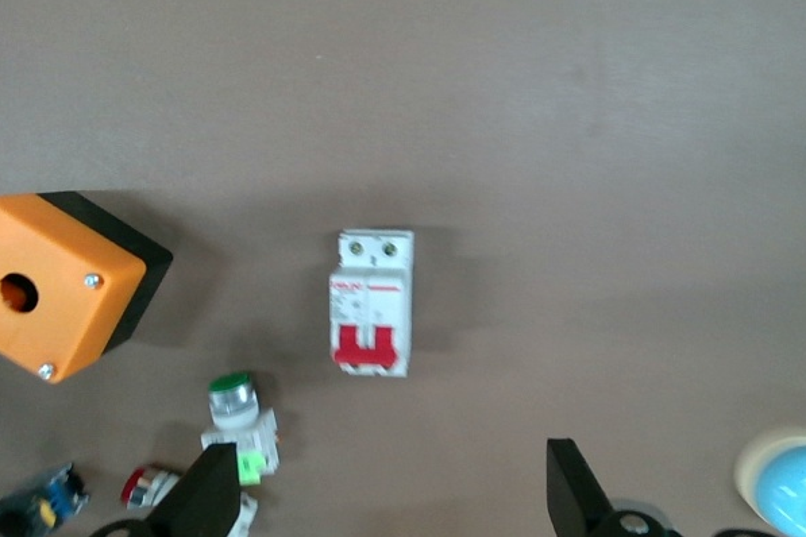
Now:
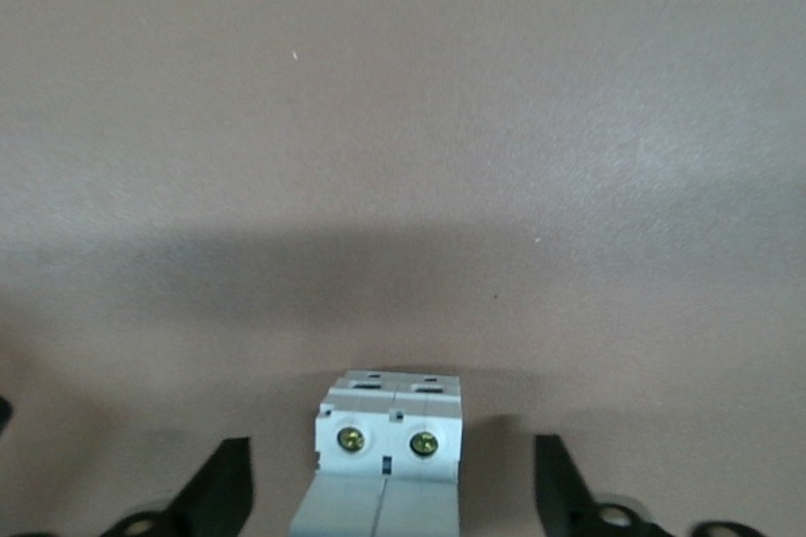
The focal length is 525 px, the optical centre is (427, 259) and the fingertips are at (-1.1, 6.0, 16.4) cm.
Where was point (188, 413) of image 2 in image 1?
[265, 251]
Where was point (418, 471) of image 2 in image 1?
[387, 262]
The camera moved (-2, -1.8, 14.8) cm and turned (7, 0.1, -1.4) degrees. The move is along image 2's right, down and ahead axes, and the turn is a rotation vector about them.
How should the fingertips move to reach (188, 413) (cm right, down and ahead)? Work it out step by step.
Match in image 1: (265, 251)
Lens distortion: small
With the camera's turn undone = (265, 251) rotated by (-7, -0.1, 1.4) degrees = (263, 311)
Disparity in y = 311 - 413 = -102 px
Pixels from centre = 311 - 259 = 52 px
Depth = (focal length * move down - pixels from centre * move ahead) / disparity = (525 * (-1.8) - 52 * 14.8) / (-102) = (-945 - 769.6) / (-102) = -1714.6 / (-102) = 16.8 cm
Right of the camera = (x - centre x) * depth / focal length = (188 - 427) * 16.8 / 525 = -7.6 cm
Down from the camera = (y - centre y) * depth / focal length = (413 - 259) * 16.8 / 525 = 4.9 cm
From the fingertips = (right, down, depth) - fingertips = (-7.6, 4.9, 16.8) - (-1.1, 6.0, 16.4) = (-6.5, -1.1, 0.4) cm
Between the fingers? no
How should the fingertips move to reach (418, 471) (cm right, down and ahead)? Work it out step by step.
Match in image 1: (387, 262)
Lens distortion: small
With the camera's turn undone = (387, 262) rotated by (-7, -0.1, 1.4) degrees = (385, 326)
Disparity in y = 326 - 471 = -145 px
Pixels from centre = 326 - 259 = 67 px
Depth = (focal length * move down - pixels from centre * move ahead) / disparity = (525 * (-1.8) - 67 * 14.8) / (-145) = (-945 - 991.6) / (-145) = -1936.6 / (-145) = 13.4 cm
Right of the camera = (x - centre x) * depth / focal length = (418 - 427) * 13.4 / 525 = -0.2 cm
Down from the camera = (y - centre y) * depth / focal length = (471 - 259) * 13.4 / 525 = 5.4 cm
From the fingertips = (right, down, depth) - fingertips = (-0.2, 5.4, 13.4) - (-1.1, 6.0, 16.4) = (0.9, -0.6, -3.0) cm
Between the fingers? maybe
